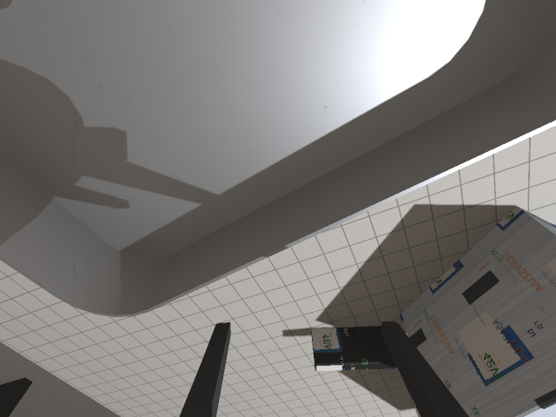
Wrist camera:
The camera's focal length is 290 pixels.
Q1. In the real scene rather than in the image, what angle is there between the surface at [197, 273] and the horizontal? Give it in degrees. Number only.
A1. 90

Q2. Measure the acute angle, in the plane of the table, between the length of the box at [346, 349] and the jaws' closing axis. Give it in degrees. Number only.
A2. 4

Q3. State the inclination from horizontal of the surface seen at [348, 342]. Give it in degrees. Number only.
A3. 90

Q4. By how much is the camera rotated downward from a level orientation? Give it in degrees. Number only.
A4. 58

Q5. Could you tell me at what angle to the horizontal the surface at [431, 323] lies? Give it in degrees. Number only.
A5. 90

